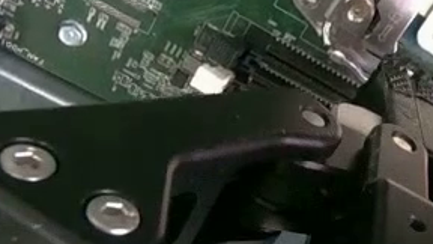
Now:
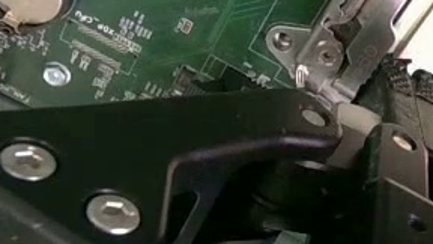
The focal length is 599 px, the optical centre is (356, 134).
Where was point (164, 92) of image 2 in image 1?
[184, 54]
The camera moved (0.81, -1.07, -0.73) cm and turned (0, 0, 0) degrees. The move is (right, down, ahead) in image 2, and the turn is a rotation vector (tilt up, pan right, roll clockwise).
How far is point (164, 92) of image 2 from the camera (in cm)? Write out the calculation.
Match in image 1: (184, 54)
Lens distortion: small
Without the rotation = (184, 54) rotated by (0, 0, 0) degrees = (184, 54)
Parallax in y = 54 - 92 = -38 px
Pixels from centre = 54 - 134 = -80 px
Depth = (focal length × move down - pixels from centre × move ahead) / parallax = (599 × (-1.07) - (-80) × (-0.73)) / (-38) = (-640.93 - 58.4) / (-38) = -699.33 / (-38) = 18.4 cm
